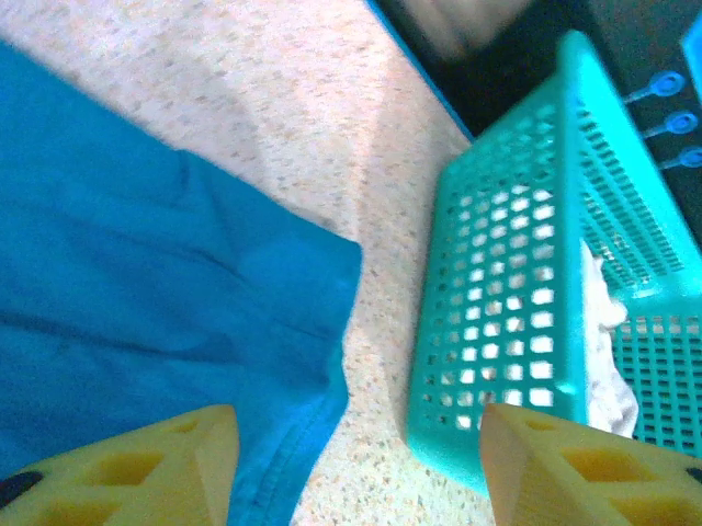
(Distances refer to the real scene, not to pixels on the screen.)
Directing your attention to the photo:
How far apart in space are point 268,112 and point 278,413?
0.139 m

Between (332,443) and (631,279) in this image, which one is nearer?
(332,443)

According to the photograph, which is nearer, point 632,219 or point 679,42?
point 679,42

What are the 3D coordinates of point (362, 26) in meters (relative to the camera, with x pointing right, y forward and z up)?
(0.006, 0.271, 0.153)

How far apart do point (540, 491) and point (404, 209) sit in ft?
0.704

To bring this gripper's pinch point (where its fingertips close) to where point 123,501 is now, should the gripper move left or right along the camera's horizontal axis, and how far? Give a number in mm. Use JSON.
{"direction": "left", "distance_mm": 32}

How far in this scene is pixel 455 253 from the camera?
9.67 inches

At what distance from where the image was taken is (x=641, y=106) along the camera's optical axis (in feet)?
1.018

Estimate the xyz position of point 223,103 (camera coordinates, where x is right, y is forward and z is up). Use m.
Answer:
(-0.058, 0.191, 0.073)

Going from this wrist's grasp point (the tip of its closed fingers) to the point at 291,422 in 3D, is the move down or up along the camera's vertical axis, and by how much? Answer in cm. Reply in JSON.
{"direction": "down", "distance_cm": 2.5}

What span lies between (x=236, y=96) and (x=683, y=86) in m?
0.298

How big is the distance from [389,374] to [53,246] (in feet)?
0.545

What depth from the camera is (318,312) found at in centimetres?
18.4

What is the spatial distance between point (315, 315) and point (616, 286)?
37.5 cm

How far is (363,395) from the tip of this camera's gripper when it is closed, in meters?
0.129

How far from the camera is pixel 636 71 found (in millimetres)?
292

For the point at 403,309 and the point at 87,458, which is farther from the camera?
the point at 403,309

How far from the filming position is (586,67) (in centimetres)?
23.6

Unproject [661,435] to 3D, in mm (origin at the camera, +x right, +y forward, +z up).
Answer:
(275, 377, -150)

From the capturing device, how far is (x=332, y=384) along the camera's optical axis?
18.7 centimetres

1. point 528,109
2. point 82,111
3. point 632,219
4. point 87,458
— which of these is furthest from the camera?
point 632,219

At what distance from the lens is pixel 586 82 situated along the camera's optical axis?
24.5 centimetres

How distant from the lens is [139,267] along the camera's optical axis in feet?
0.486

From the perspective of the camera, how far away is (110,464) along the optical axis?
7.1 centimetres

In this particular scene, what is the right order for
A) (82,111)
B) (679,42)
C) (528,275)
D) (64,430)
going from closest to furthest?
1. (64,430)
2. (82,111)
3. (528,275)
4. (679,42)

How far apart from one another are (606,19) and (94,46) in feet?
0.960

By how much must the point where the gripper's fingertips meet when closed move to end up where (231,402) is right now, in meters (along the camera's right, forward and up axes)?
(-0.044, 0.057, -0.013)
